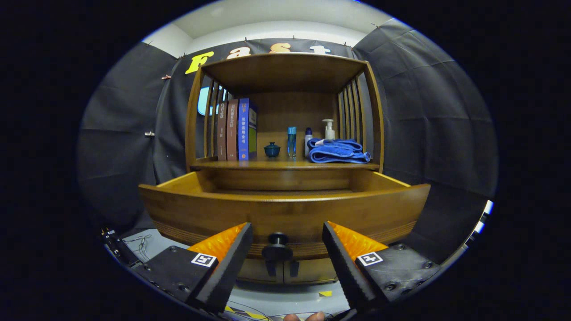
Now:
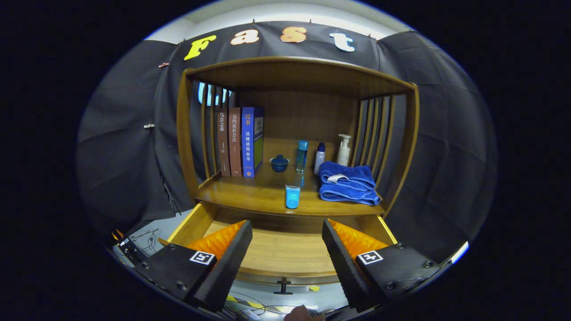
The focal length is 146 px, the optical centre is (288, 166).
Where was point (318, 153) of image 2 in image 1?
[306, 136]
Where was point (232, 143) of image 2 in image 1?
[230, 128]
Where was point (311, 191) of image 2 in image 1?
[303, 161]
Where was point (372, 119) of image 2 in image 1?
[348, 103]
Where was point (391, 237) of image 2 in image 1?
[394, 180]
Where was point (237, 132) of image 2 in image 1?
[234, 118]
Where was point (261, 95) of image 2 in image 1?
[254, 96]
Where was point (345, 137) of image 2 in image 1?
[328, 121]
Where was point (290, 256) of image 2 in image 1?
hidden
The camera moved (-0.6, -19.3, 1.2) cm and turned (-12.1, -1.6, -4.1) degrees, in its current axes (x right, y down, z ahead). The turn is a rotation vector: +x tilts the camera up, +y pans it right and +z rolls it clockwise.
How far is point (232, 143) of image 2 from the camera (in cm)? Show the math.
Same point in image 1: (230, 128)
Lens distortion: too large to triangulate
Depth ≈ 44.8 cm
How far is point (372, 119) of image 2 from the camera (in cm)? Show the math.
Same point in image 1: (348, 103)
Lens distortion: too large to triangulate
Depth ≈ 42.4 cm
